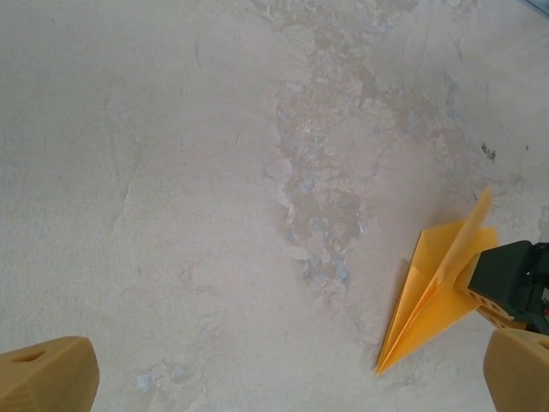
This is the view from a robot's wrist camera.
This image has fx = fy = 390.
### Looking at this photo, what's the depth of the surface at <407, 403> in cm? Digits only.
31.5

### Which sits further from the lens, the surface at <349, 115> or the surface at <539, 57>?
surface at <539, 57>

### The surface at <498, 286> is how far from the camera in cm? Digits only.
29.0

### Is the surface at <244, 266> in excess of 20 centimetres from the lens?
yes

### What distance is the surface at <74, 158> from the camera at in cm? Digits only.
22.0

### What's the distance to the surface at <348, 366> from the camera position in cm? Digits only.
29.1

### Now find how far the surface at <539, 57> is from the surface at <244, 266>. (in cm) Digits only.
61.4

